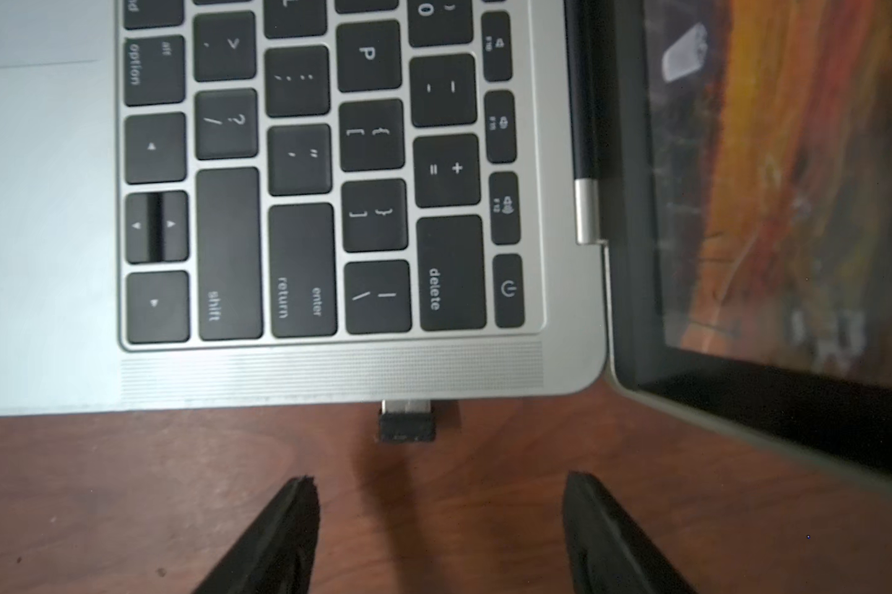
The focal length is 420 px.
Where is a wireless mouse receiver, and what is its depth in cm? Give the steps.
Position in the image: (408, 423)
Opposite edges: (379, 421), (435, 421)
Apparent size = 435 - 379 = 56 px
Real size ≈ 1.5 cm
Depth = focal length × real size / apparent size = 420 × 1.5 / 56 = 11.2 cm
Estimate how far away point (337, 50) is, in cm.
10.7
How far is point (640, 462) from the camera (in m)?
0.112
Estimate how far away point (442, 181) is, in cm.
10.7
